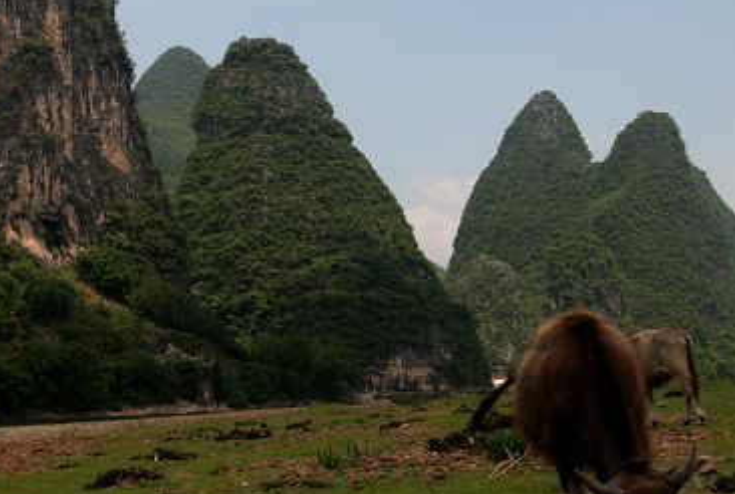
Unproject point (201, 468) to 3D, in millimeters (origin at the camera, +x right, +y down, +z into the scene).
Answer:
(-2829, 3758, 16859)

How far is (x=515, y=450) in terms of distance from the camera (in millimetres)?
14541

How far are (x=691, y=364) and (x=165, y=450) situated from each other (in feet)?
32.8

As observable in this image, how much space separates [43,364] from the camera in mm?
76690

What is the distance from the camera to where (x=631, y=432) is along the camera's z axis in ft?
26.2

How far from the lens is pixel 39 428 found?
50.7m

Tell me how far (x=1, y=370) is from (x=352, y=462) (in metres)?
64.8

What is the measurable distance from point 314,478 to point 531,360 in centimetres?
607

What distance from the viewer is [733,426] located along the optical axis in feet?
57.9

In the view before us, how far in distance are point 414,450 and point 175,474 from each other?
3.96 metres

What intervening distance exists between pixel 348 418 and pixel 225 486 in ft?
47.6

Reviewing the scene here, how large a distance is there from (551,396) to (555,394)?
56 millimetres

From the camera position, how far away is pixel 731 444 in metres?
14.9

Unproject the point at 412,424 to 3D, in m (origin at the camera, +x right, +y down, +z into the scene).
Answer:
(1.00, 4.11, 23.51)

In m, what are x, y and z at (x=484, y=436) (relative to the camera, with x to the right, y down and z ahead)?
(1.84, 3.03, 16.32)

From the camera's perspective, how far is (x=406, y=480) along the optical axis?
13603 mm

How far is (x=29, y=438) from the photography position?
3702cm

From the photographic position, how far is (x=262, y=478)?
579 inches
